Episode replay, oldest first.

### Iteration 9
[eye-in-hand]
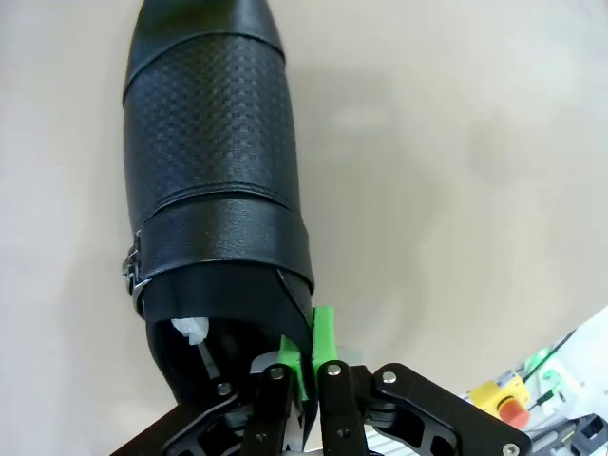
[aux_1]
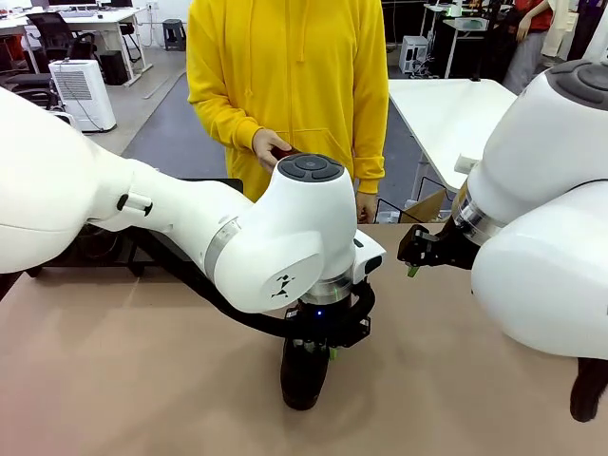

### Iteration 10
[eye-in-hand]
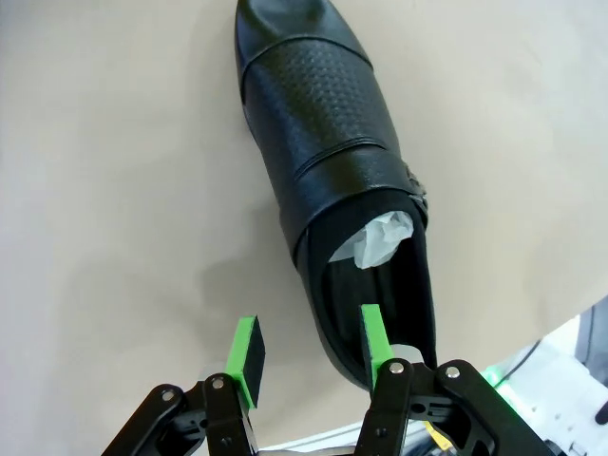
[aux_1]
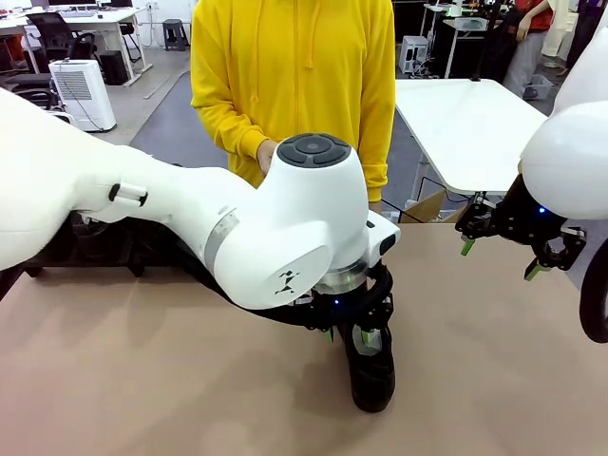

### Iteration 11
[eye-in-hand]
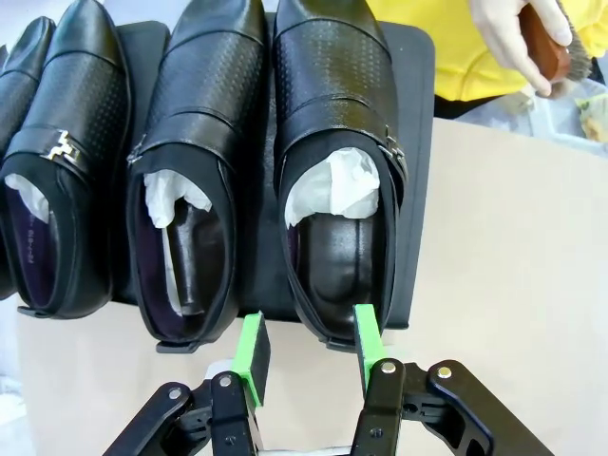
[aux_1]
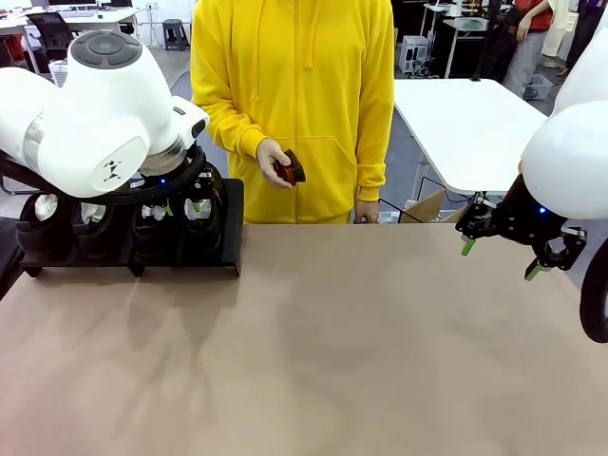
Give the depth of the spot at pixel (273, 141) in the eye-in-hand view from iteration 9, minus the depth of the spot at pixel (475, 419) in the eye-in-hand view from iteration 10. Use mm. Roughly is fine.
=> 54
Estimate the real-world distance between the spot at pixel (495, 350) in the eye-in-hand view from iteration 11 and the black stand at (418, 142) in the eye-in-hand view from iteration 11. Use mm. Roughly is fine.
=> 250
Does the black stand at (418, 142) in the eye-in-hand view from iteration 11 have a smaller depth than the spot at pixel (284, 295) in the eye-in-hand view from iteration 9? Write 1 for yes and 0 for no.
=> 0
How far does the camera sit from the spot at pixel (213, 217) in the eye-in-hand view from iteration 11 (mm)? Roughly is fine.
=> 237
